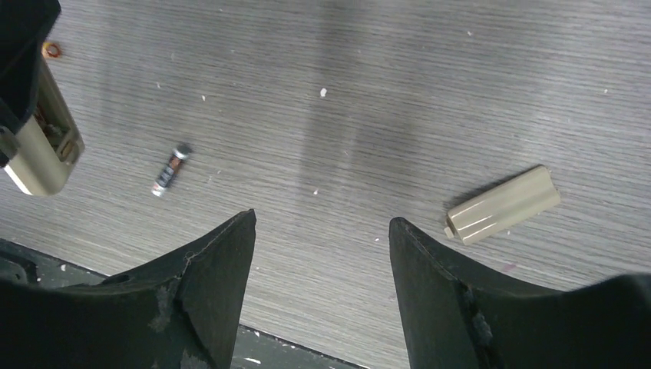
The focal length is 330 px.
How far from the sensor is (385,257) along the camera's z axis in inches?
8.51

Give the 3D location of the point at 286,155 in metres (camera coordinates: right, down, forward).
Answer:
(-0.026, -0.019, 0.212)

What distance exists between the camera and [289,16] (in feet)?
0.611

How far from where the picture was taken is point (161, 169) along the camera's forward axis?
0.793 feet

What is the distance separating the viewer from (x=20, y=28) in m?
0.129

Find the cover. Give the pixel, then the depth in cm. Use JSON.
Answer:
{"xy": [503, 204], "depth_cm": 18.3}

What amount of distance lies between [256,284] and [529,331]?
8.77 inches

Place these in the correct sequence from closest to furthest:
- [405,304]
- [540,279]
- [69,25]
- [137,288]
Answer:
[137,288] → [405,304] → [540,279] → [69,25]

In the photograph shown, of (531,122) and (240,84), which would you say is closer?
(531,122)

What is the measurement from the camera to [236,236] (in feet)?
0.402

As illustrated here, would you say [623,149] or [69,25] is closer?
[623,149]

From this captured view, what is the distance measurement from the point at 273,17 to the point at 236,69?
0.039 meters

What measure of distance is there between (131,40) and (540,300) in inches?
10.15

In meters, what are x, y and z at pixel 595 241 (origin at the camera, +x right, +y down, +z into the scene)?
(0.147, 0.031, 0.181)

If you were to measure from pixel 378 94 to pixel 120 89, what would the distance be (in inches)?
7.06

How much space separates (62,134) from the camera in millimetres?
188

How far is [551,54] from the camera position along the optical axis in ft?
0.525

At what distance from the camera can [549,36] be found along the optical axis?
0.158 metres
